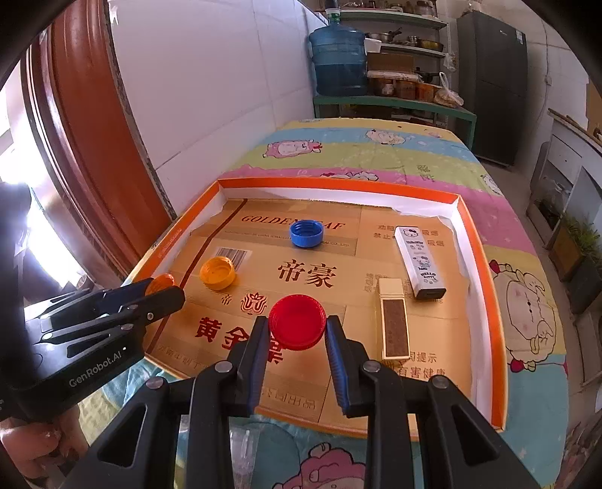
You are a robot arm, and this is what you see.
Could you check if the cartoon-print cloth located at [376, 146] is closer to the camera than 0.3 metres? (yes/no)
no

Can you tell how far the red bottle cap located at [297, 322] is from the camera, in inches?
The camera is 4.6 inches from the red bottle cap located at [297, 322].

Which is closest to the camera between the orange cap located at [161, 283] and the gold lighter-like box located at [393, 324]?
Going with the gold lighter-like box.

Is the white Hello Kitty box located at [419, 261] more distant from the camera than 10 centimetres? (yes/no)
yes

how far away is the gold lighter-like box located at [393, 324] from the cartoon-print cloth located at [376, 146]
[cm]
They're about 37.1 centimetres apart.

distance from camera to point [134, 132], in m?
0.205 metres, roughly.

